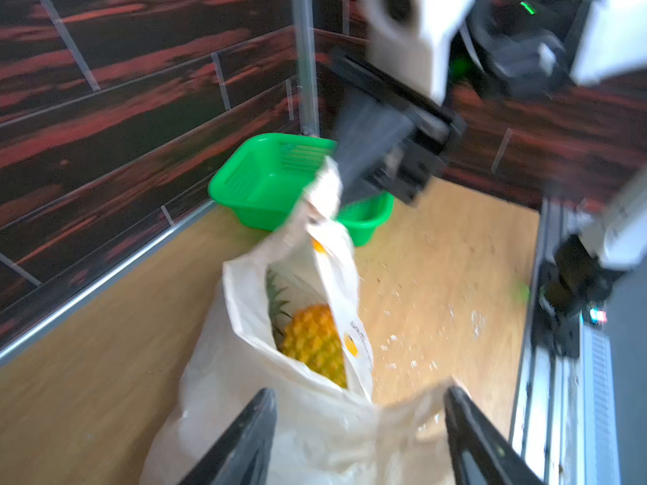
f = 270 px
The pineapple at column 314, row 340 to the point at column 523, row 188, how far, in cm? 65.0 cm
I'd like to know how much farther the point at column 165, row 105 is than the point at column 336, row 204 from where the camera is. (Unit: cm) 38.8 cm
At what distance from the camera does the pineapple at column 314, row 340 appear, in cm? 33.7 cm
